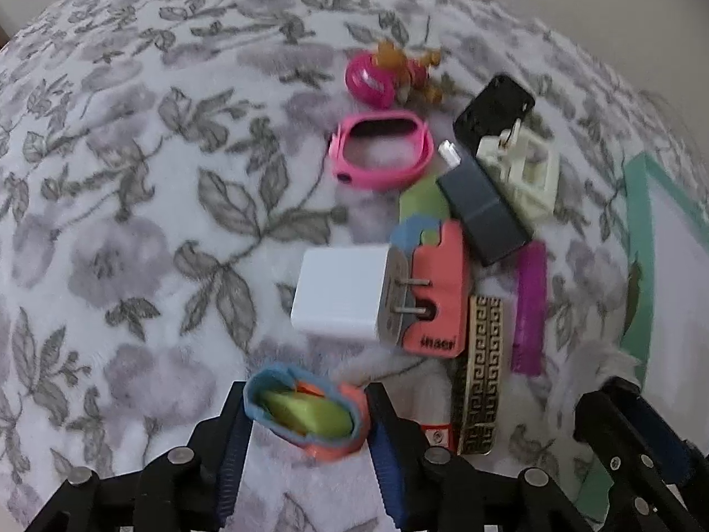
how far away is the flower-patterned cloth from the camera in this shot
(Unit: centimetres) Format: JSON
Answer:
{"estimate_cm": 19}
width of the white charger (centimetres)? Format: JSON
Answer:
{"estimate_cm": 5}
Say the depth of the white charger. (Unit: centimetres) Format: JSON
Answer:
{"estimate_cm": 14}
